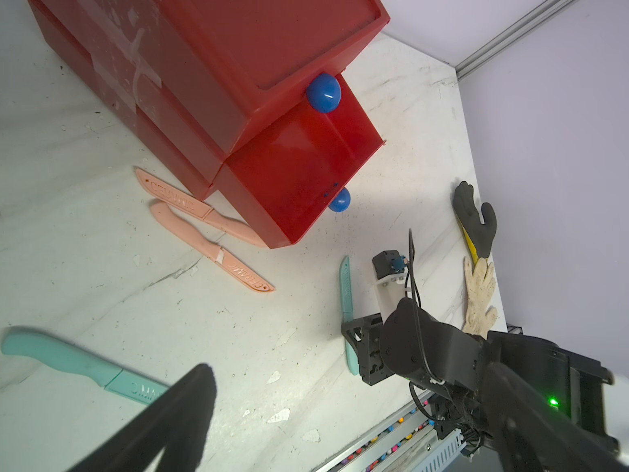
(1) What is the separation between the fingertips and the teal knife at column 55, row 352?
Solution: Roughly 0.316 m
